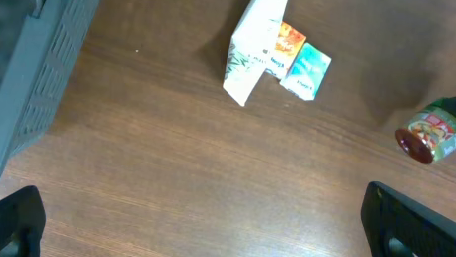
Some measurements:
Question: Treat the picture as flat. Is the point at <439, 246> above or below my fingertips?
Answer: The point at <439, 246> appears below the fingertips in the picture.

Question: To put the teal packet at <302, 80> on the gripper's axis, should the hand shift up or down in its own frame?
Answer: For pointing at the teal packet at <302, 80>, the required vertical shift in the gripper's own frame is down.

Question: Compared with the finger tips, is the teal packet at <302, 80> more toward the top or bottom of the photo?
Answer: The teal packet at <302, 80> is nearer the top of the photo than the finger tips.

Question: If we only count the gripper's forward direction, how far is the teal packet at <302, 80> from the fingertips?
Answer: The approach depth from the fingertips to the teal packet at <302, 80> is about 14.7 inches.

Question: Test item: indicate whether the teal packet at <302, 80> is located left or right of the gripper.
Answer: To grasp the teal packet at <302, 80>, the jaws have to slide right.

